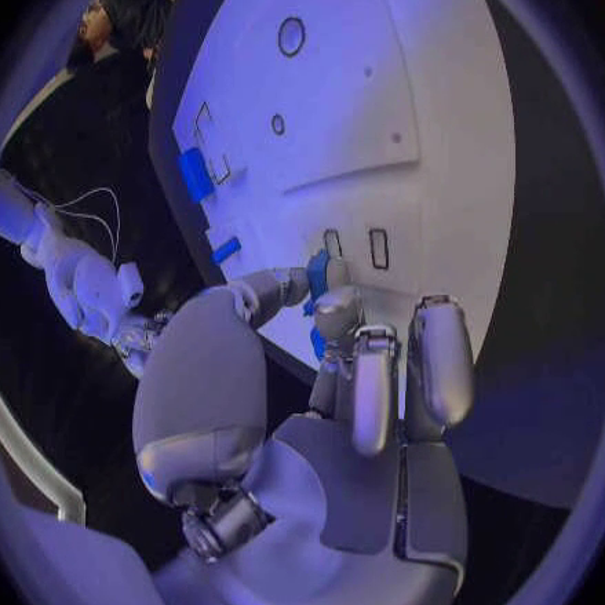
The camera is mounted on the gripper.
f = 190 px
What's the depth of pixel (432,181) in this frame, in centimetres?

I'd say 7.9 centimetres.

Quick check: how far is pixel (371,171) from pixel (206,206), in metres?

I'd say 0.284 metres.

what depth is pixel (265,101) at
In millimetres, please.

Maybe 111 millimetres.

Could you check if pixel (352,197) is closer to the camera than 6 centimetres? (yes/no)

No

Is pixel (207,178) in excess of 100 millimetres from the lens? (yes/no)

Yes

